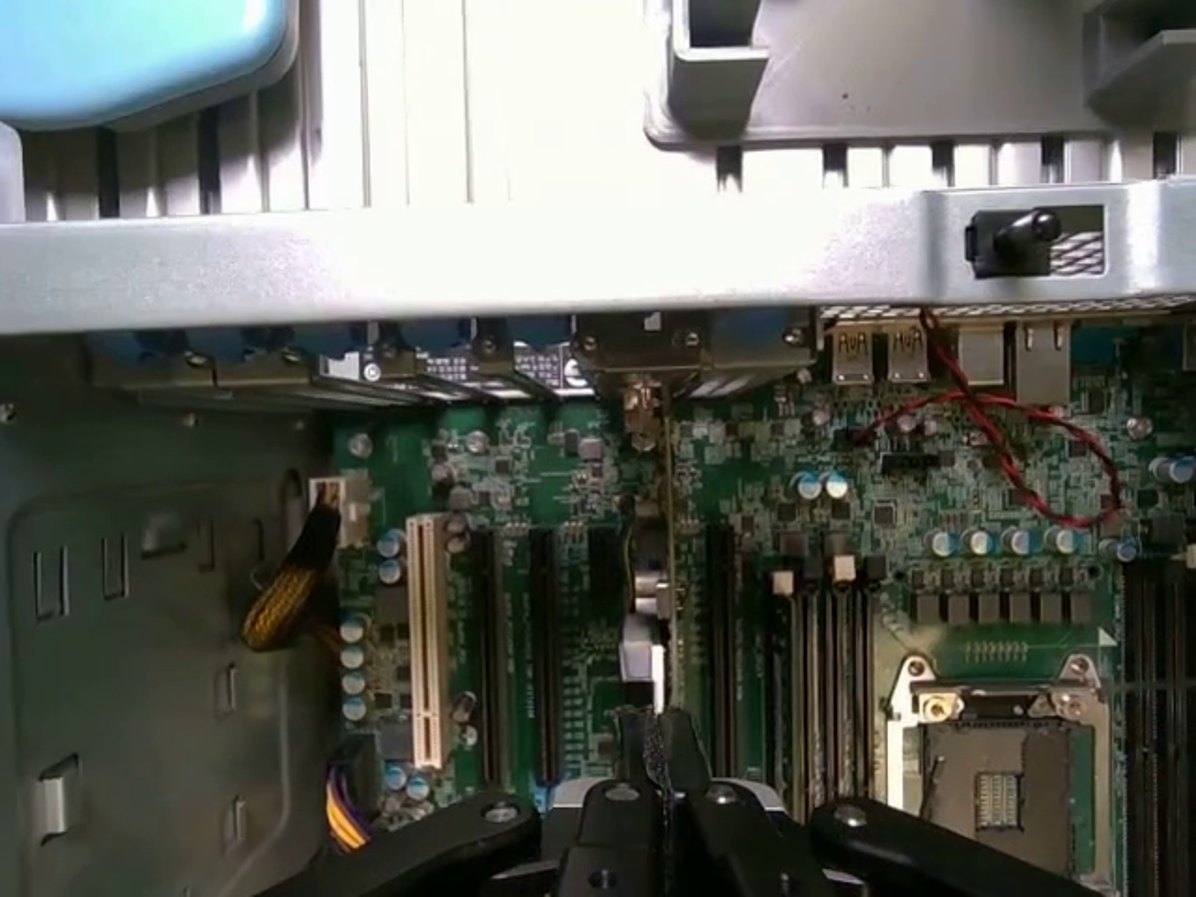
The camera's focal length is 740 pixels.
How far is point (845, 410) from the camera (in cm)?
25.5
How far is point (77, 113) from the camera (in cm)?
24.6
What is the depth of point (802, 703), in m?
0.256
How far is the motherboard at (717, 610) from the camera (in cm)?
25.8
